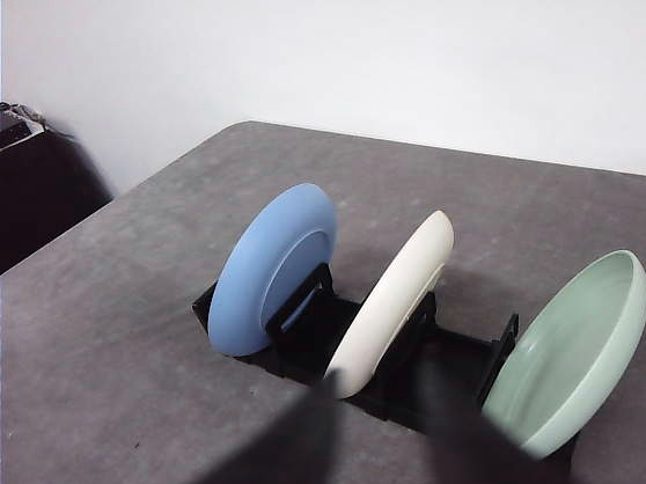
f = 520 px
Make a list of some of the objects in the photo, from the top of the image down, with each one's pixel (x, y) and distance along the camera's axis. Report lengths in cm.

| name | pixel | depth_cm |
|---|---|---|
| blue plate | [295, 233] | 49.7 |
| white plate | [416, 269] | 40.8 |

